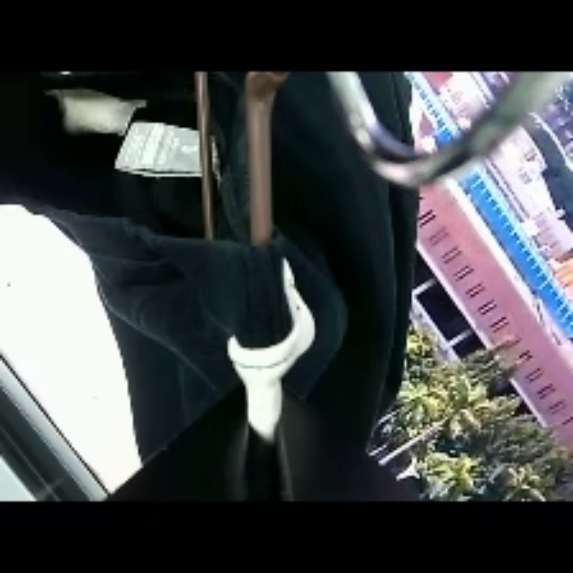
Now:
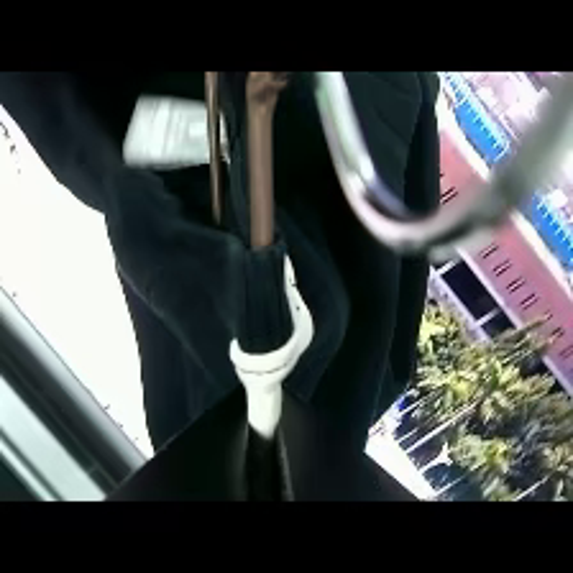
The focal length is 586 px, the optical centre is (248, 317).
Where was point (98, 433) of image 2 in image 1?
[54, 459]
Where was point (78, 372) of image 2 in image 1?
[36, 394]
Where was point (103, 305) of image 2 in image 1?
[66, 327]
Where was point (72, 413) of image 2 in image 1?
[28, 436]
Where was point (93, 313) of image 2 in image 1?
[55, 335]
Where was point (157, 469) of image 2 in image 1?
on the gripper
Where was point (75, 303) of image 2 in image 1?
[36, 323]
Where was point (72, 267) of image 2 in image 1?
[35, 287]
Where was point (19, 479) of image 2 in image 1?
out of view
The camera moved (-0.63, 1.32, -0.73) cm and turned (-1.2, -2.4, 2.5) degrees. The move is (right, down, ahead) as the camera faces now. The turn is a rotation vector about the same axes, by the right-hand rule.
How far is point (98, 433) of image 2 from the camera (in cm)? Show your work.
Same point in image 1: (54, 459)
Lens distortion: small
Corrected for the turn = (54, 459) rotated by (1.2, 2.4, -2.5) degrees = (88, 452)
Shift in y = 452 - 433 = 19 px
Pixels from centre = 452 - 317 = 135 px
Depth = (focal length · move down - pixels from centre · move ahead) / shift = (586 · 1.32 - 135 · (-0.73)) / 19 = (773.52 - (-98.55)) / 19 = 872.07 / 19 = 45.9 cm
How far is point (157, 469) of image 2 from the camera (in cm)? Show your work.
Same point in image 1: it moves with the camera, so can't triangulate
Depth by eye ≈ 13.7 cm
